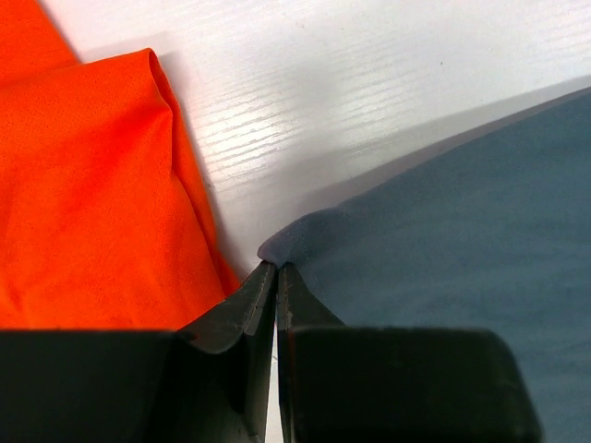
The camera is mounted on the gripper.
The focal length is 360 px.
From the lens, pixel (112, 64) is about 15.1 cm away.
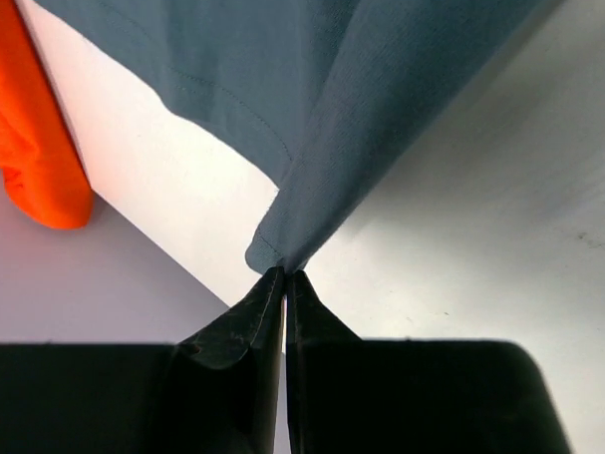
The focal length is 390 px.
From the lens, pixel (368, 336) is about 23.9 cm away.
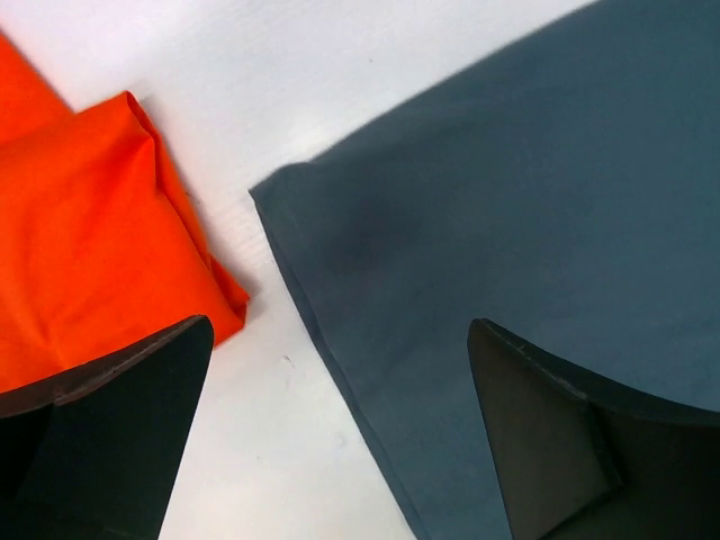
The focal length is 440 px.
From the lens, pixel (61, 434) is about 7.5 cm away.
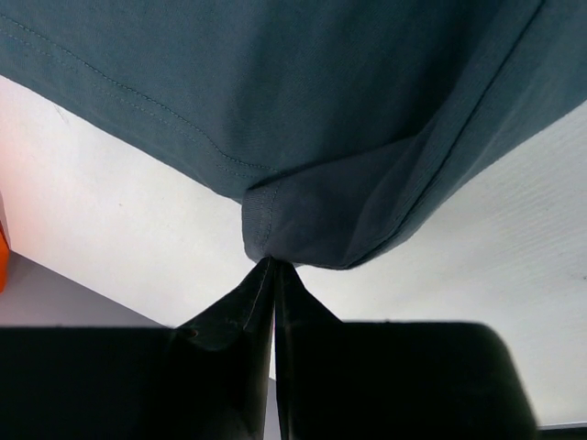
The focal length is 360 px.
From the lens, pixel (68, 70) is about 14.3 cm away.
